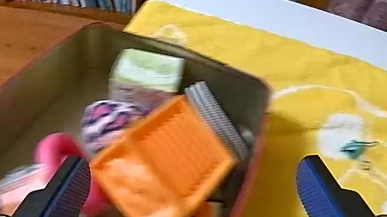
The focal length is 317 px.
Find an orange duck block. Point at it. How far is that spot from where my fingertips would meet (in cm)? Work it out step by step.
Where the fingertips would meet: at (192, 156), depth ≈ 13.1 cm
Orange duck block: at (162, 170), depth ≈ 15.7 cm
Ahead = object depth − fingertip depth = 15.7 − 13.1 = 2.6 cm
Right of the fingertips ≈ -1.5 cm
Down from the fingertips ≈ 1.5 cm
Total distance = √(ahead² + right² + down²) = √(2.6² + (-1.5)² + 1.5²) = 3.4 cm
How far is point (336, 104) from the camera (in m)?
0.337
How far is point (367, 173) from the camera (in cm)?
26.3
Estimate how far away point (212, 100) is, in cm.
22.8
